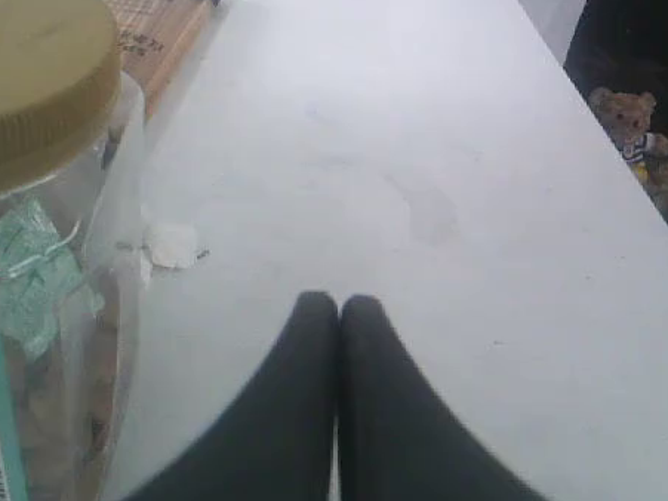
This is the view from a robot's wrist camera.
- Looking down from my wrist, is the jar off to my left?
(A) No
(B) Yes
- (B)
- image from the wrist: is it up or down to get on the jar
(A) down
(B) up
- (B)
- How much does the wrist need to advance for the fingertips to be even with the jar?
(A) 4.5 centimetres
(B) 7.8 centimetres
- (A)
